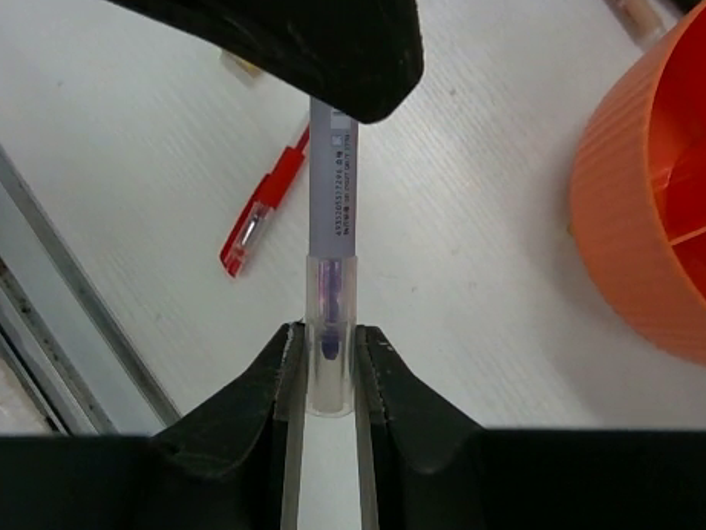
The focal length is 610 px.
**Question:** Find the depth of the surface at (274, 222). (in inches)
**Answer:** about 11.2 in

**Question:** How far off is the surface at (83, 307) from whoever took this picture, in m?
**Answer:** about 0.285 m

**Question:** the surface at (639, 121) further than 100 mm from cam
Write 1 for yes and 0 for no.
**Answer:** 1

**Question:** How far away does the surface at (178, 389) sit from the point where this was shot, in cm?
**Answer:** about 27.6 cm

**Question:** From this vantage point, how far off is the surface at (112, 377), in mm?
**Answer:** about 283 mm

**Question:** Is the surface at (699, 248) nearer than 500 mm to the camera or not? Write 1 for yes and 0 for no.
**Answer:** 1

